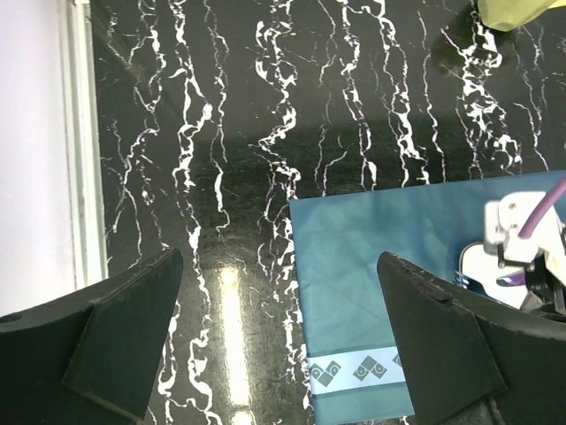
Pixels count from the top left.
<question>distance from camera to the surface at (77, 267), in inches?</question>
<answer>Close to 16.8 in.</answer>
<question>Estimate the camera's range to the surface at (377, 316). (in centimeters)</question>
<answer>That's 43.2 cm.</answer>
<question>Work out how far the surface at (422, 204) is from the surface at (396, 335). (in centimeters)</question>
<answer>I'd say 34.5 cm.</answer>
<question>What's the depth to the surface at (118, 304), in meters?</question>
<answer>0.094 m.</answer>
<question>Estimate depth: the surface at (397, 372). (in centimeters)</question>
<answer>About 42.8 cm.</answer>
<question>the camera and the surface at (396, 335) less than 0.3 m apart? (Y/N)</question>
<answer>Y</answer>
